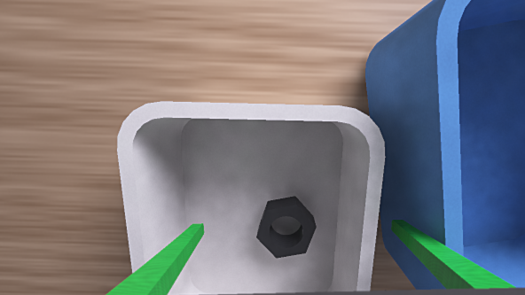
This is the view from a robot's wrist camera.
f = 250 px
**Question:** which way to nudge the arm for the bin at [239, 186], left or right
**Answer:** For the bin at [239, 186], it's left.

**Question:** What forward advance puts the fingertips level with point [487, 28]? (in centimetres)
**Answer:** About 4.8 centimetres.

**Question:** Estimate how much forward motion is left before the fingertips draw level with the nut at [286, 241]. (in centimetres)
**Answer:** Estimated 4.3 centimetres.

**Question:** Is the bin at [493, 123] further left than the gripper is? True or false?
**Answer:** False.

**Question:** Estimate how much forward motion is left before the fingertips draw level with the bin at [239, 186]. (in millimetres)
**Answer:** 54 millimetres ahead.

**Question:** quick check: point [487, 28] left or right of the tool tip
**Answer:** Hmm, right.

